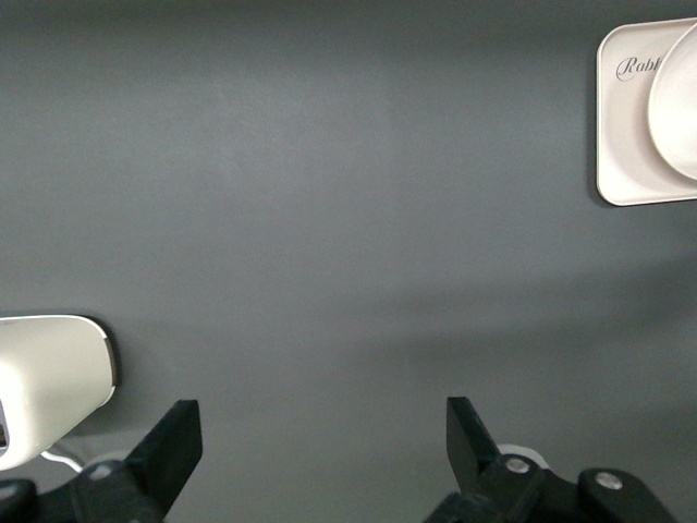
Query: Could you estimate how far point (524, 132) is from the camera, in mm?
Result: I'd say 541mm.
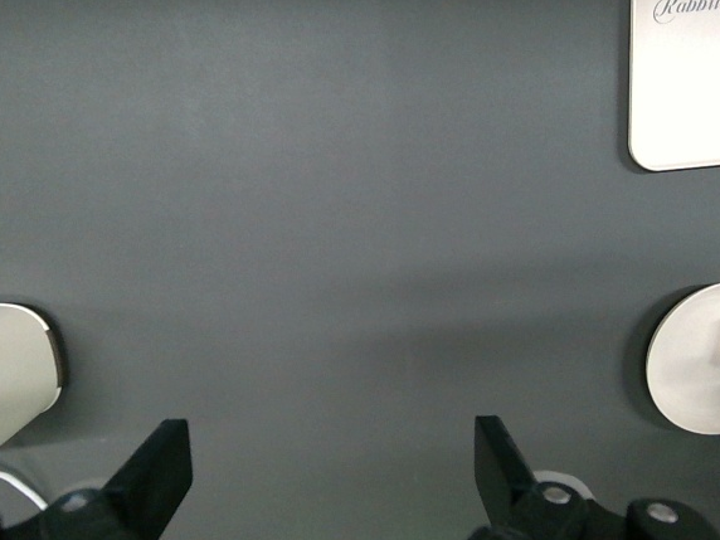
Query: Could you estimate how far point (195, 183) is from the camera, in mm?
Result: I'd say 535mm.
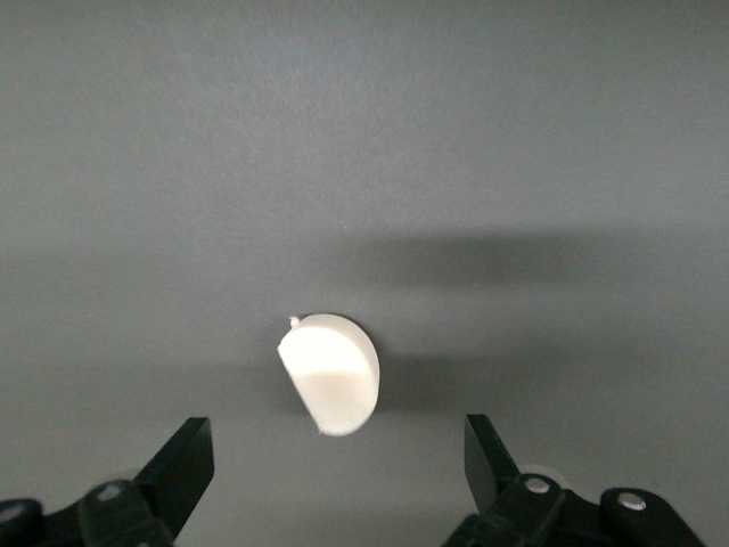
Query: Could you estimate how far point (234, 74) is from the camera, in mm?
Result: I'd say 231mm.
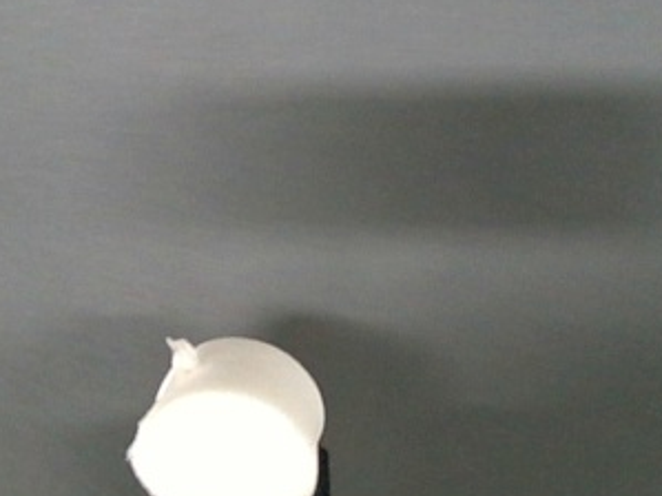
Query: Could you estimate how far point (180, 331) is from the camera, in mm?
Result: I'd say 180mm.
